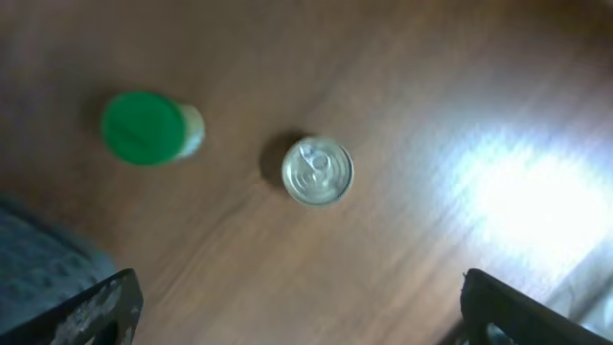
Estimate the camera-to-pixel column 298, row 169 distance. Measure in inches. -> Roughly 13.1 inches
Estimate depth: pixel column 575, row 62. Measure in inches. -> Roughly 13.8 inches
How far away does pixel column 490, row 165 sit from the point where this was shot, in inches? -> Roughly 14.4 inches
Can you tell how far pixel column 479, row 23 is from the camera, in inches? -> Roughly 13.5 inches
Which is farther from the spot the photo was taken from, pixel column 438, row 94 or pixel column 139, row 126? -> Pixel column 438, row 94
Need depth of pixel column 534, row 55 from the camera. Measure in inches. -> Roughly 13.7 inches
